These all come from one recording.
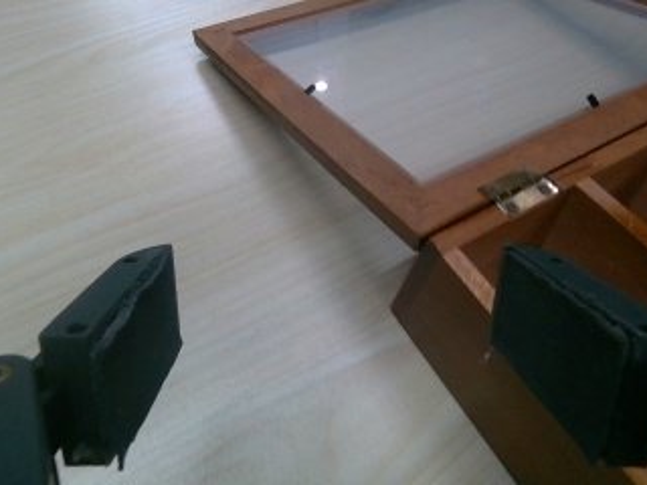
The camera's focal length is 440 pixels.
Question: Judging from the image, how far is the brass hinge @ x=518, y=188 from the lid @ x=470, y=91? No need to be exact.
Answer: 13 centimetres

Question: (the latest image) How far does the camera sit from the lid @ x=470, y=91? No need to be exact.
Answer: 27 centimetres

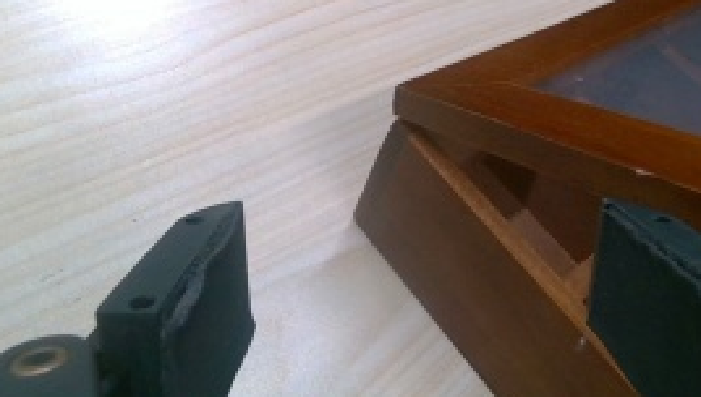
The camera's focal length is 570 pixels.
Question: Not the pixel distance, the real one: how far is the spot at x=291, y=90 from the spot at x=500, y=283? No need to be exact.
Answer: 12 centimetres

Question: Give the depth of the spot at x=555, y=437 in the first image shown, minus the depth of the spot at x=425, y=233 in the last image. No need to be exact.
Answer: -6 centimetres

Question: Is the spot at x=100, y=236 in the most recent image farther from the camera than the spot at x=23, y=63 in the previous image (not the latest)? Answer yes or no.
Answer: no

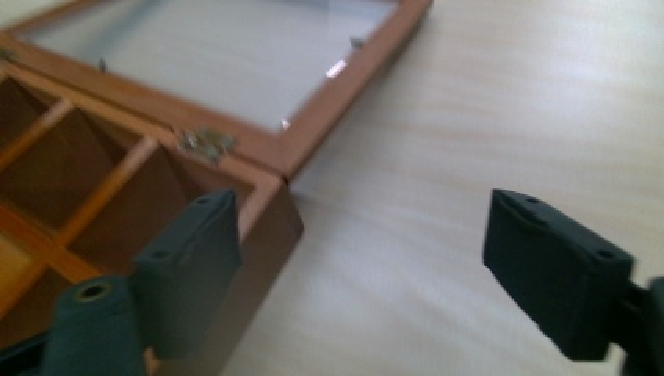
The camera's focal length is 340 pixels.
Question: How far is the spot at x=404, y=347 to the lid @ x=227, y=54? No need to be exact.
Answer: 23 centimetres

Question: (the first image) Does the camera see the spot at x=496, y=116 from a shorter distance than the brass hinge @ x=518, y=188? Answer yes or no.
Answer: no

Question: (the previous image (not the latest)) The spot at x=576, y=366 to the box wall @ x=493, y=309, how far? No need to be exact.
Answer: 3 centimetres

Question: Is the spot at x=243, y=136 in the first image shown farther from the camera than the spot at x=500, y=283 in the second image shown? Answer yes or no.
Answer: yes

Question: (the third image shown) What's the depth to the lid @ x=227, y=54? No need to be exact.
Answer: 26 centimetres

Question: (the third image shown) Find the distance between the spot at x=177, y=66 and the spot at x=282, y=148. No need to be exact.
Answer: 16 centimetres

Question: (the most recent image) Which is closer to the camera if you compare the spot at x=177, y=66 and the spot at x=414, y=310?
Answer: the spot at x=414, y=310

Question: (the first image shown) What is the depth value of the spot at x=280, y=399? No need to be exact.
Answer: 16 centimetres

